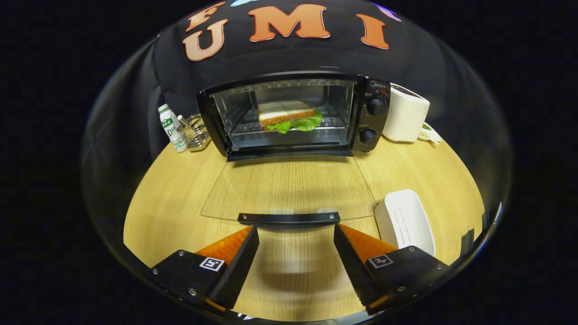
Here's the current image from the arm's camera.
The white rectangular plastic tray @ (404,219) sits 14.4 centimetres from the camera.
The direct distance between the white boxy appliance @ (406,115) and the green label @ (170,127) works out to 63.1 centimetres.
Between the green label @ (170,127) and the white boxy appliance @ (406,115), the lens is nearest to the white boxy appliance.
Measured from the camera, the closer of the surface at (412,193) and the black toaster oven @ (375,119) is the surface at (412,193).
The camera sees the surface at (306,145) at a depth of 28.5 centimetres.
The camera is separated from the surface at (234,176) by 28.6 centimetres.
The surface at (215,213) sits 22.4 centimetres from the camera.
